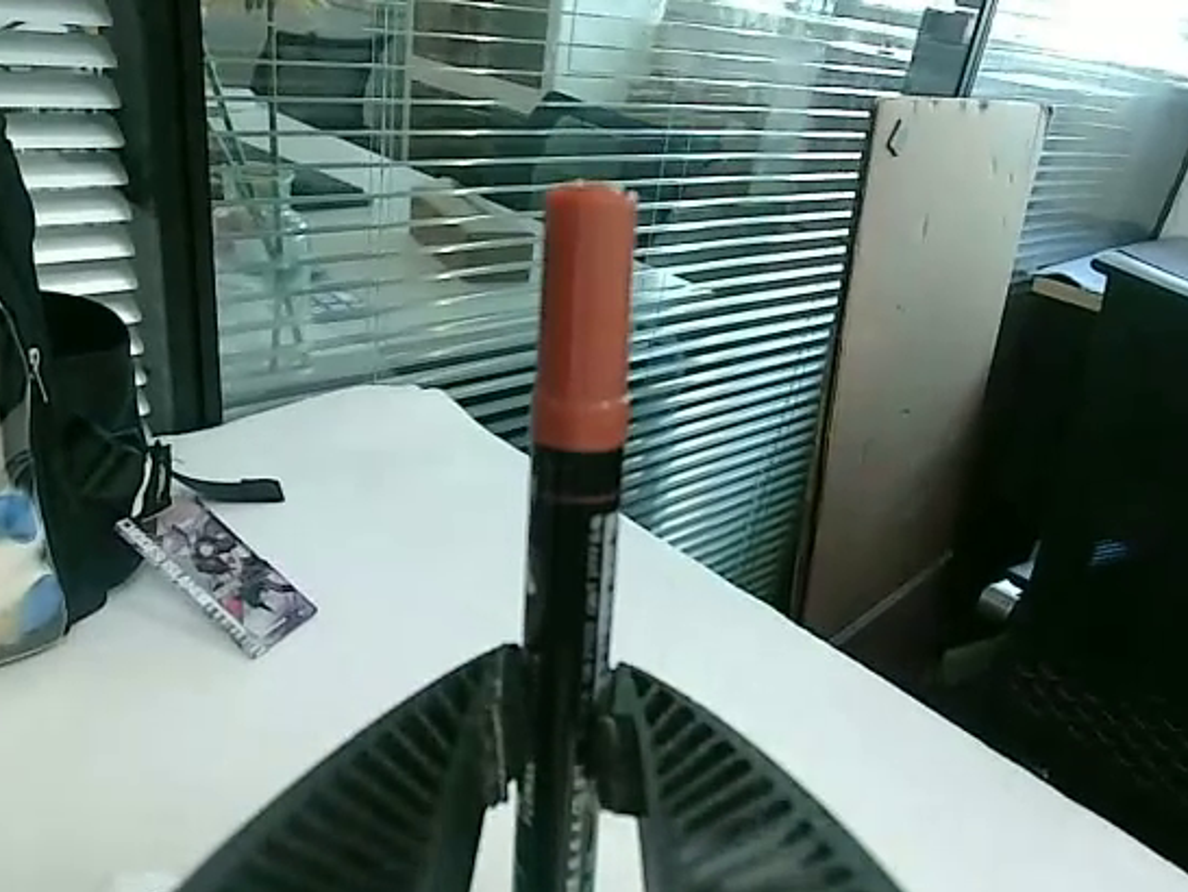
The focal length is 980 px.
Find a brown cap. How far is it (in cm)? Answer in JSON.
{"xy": [588, 251], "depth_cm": 11.6}
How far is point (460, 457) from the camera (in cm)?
72.7
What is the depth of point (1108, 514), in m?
0.79
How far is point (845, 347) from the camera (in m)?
1.20
